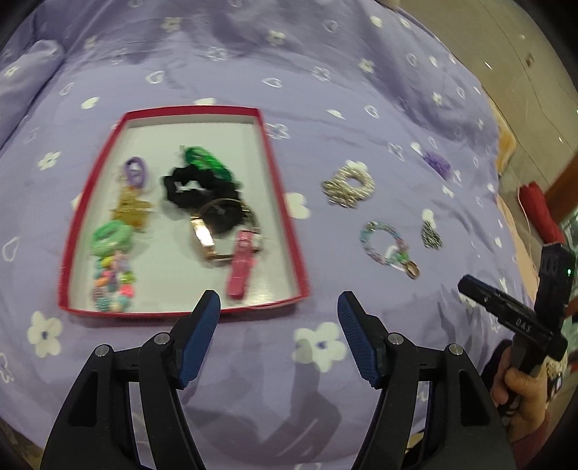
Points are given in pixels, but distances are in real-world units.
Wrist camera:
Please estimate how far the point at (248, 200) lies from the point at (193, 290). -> 4.4 in
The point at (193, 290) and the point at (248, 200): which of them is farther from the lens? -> The point at (248, 200)
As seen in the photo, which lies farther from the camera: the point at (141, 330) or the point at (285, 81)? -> The point at (285, 81)
